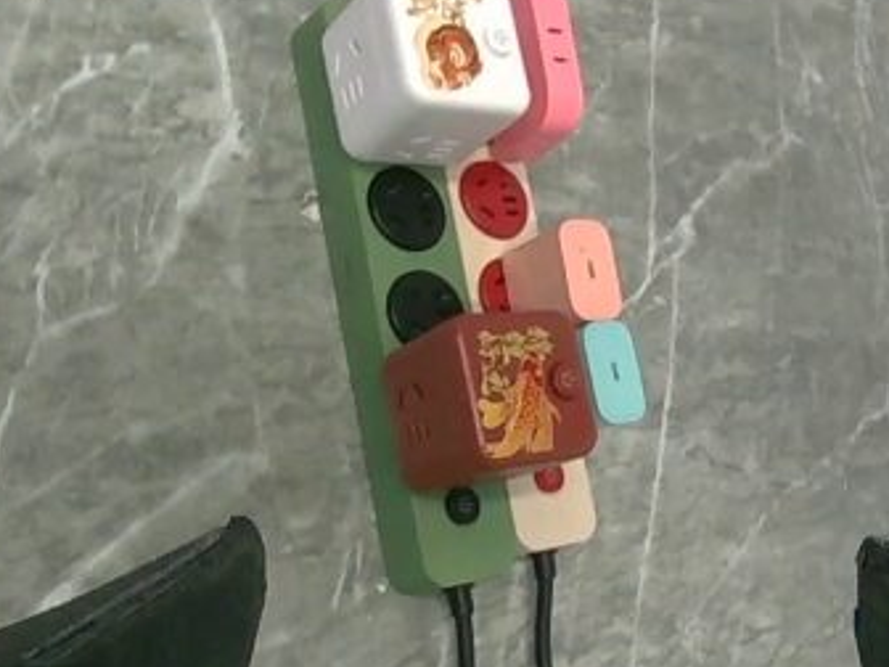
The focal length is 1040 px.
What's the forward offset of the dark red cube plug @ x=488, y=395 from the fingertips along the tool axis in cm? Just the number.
15.8

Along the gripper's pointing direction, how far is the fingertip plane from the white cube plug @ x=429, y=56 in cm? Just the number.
26.1

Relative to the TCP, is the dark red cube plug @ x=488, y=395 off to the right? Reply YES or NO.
NO

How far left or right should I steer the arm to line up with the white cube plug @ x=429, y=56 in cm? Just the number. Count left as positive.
5.8

